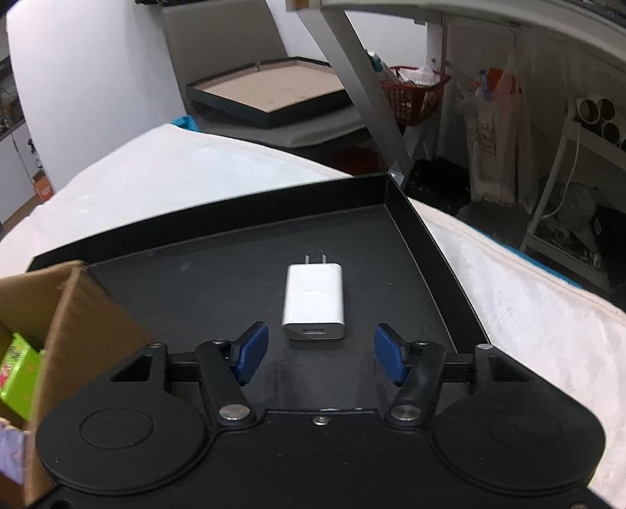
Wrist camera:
[request] Along its longest axis, how long is the white charger at <313, 290>?
[reply] 5.0 centimetres
[request] Planning a pinch grasp: is the white charger at <313, 290> narrower than the 2 centimetres finger gap? Yes or no?
[reply] no
[request] What's the depth of the box at <81, 320> in this frame?
[reply] 9.0 centimetres
[request] Calculate the distance from the box at <81, 320> to the tray at <279, 92>.
[reply] 66.9 centimetres
